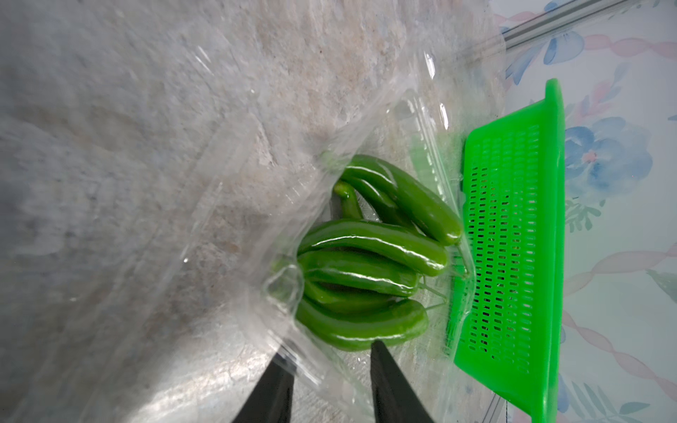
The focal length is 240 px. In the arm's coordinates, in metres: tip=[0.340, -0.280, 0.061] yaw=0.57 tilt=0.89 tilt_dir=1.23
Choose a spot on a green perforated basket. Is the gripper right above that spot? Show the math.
Green perforated basket: at (512, 238)
Spot straight below the gripper: (274, 317)
Error right in the picture ≈ 0.247 m
Error up in the picture ≈ 0.032 m
Picture right, in the arm's axes = (cos(yaw), sin(yaw)) = (cos(0.57), sin(0.57)) = (0.842, 0.540)
Picture up, in the arm's axes = (-sin(yaw), cos(yaw)) = (-0.540, 0.842)
Move = error right * picture right + error up * picture up = 0.247 * (0.842, 0.540) + 0.032 * (-0.540, 0.842) = (0.191, 0.160) m
Target = tip + move = (0.340, -0.280) + (0.191, 0.160) = (0.531, -0.120) m
Distance to move = sqrt(0.191^2 + 0.160^2) = 0.249 m
Lined up (within 0.02 m)? 0.249 >= 0.02, so no
